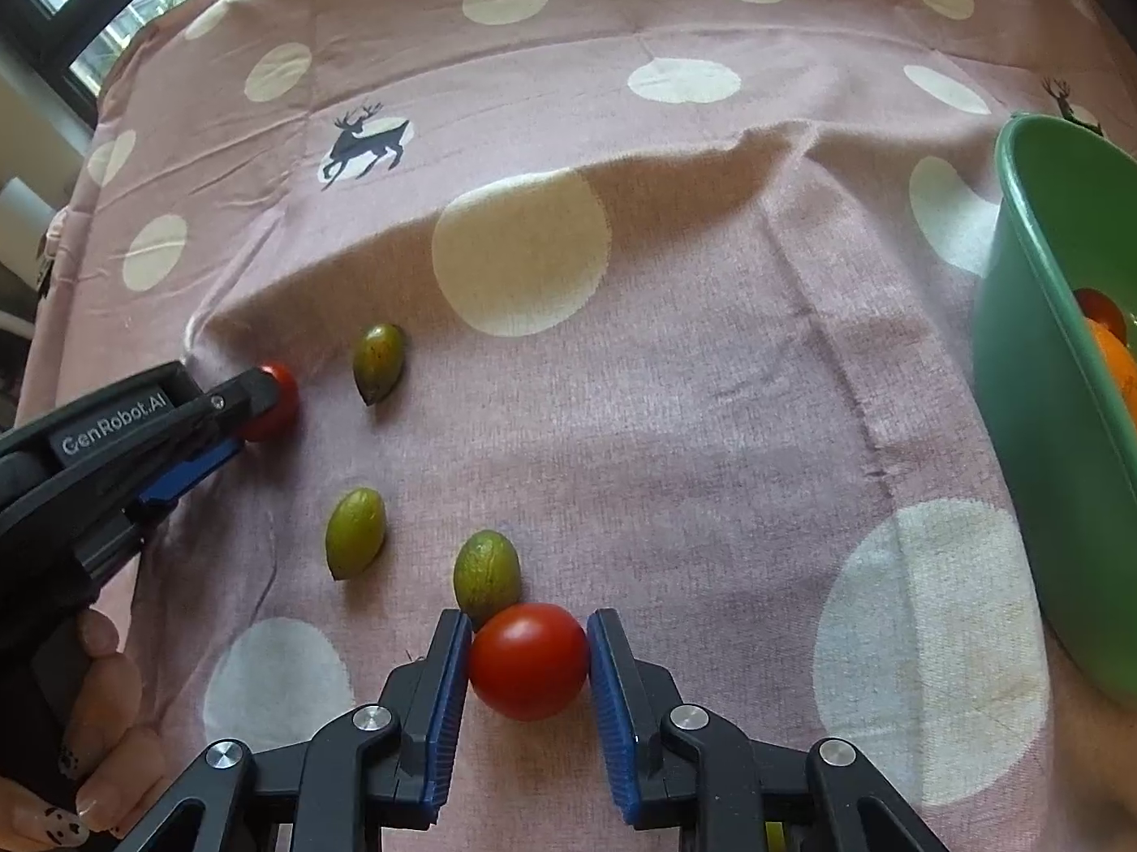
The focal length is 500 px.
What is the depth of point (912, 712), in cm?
8.0
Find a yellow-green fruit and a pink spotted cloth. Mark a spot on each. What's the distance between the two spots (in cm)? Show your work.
Yellow-green fruit: pixel (359, 523), depth: about 14.7 cm
Pink spotted cloth: pixel (669, 208), depth: about 15.0 cm
Gap across the image: about 14.9 cm
Depth gap = 15.0 - 14.7 = 0.3 cm
Total distance = sqrt(gap across the image^2 + depth gap^2) = sqrt(14.9^2 + 0.3^2) = 14.9 cm
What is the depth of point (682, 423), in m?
0.136
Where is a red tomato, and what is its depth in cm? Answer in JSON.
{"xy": [530, 659], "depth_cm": 10.3}
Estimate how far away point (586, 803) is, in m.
0.112
